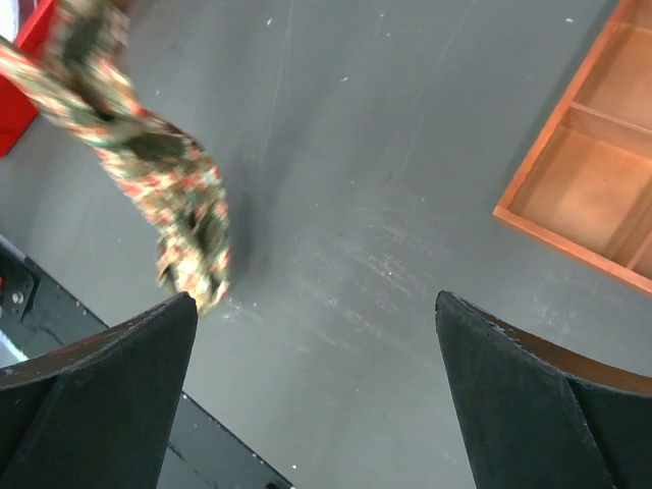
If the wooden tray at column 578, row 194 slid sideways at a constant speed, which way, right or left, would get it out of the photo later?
Left.
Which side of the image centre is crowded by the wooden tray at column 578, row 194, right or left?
Right.
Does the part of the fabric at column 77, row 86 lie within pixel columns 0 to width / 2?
Yes.
